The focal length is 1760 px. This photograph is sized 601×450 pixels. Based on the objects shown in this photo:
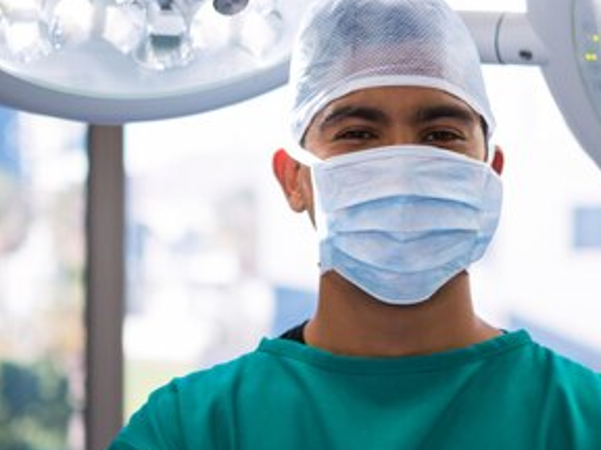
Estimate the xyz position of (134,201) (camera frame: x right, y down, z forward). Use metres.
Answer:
(-0.32, -0.05, 3.46)

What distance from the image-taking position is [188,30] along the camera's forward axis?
1.64 m

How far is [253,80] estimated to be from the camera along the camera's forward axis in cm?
163

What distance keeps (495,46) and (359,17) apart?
14cm

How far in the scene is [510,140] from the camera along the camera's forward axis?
11.2ft

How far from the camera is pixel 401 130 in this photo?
5.68ft

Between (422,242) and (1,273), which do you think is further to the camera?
(1,273)

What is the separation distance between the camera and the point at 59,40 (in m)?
1.62

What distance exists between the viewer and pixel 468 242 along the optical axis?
1.74 meters

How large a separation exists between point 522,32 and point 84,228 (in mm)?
1926

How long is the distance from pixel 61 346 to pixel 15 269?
174 millimetres

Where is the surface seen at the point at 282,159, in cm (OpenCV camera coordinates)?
(-2, -7, 184)

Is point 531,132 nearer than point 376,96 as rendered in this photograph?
No

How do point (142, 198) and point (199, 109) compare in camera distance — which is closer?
point (199, 109)

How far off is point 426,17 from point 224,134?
1.76 metres

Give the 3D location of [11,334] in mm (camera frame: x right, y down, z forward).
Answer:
(-559, 212, 3427)

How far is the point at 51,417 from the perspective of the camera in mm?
3438

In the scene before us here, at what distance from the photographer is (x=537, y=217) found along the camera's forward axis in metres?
3.43

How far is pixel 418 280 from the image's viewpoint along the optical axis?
5.69ft

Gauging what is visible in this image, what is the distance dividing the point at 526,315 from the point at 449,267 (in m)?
1.78

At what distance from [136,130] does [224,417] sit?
1.72m
